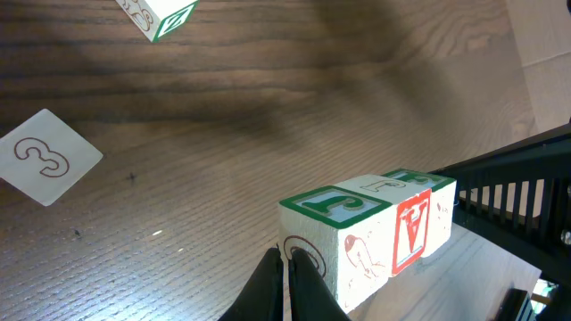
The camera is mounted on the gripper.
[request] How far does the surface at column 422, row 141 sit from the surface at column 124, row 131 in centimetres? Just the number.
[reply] 32.1
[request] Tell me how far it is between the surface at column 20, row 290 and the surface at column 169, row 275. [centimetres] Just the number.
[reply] 6.6
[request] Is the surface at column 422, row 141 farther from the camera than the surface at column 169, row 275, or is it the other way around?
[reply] surface at column 422, row 141
